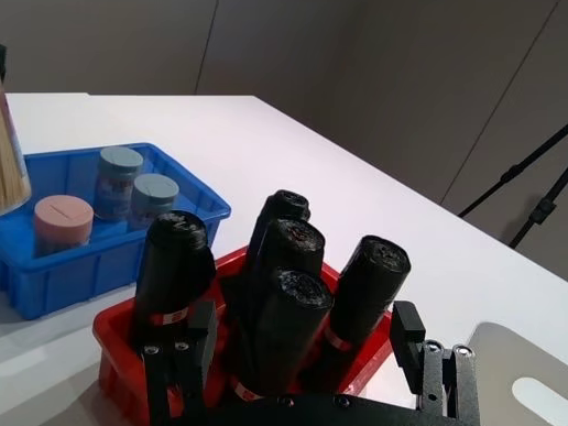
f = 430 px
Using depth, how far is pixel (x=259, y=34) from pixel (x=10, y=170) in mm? Estimated: 1981 millimeters.
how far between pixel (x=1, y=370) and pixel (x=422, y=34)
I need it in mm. Best guess: 2918 millimeters.
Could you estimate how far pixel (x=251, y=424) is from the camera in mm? Somewhere near 128 millimeters.
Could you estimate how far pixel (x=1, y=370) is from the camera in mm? 349 millimeters, roughly.
